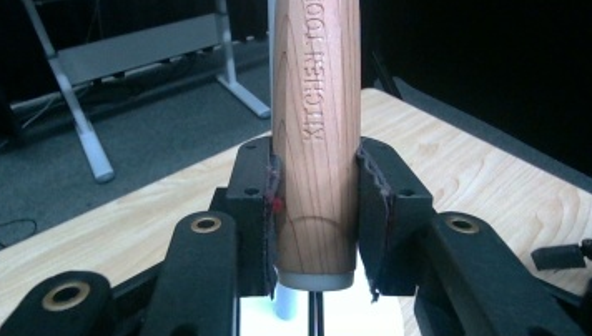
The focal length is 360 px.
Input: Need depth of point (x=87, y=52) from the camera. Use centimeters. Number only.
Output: 139
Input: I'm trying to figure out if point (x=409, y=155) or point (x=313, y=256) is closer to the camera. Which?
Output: point (x=313, y=256)
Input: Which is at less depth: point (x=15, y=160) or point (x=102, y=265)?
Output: point (x=102, y=265)
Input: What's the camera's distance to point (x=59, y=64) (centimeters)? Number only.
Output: 134
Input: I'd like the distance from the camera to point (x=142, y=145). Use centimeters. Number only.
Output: 150
